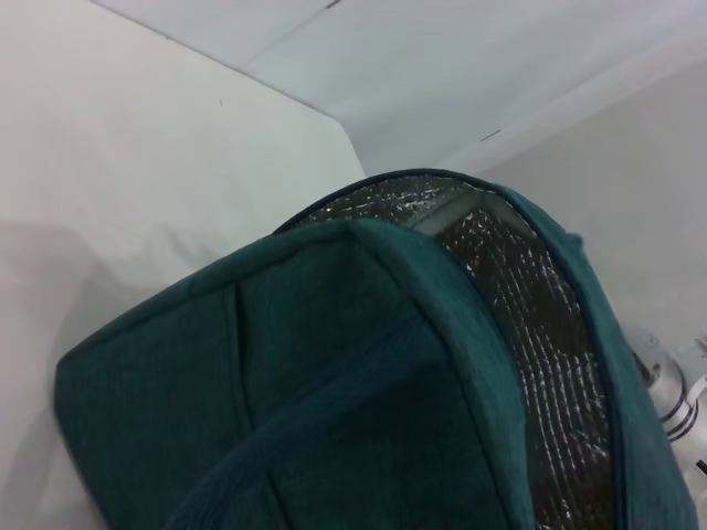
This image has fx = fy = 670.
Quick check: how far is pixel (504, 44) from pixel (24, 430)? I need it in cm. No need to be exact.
71 cm
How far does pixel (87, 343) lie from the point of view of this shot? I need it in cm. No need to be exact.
28 cm
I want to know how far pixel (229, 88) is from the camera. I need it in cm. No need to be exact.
60 cm
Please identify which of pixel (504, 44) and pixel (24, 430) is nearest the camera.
pixel (24, 430)
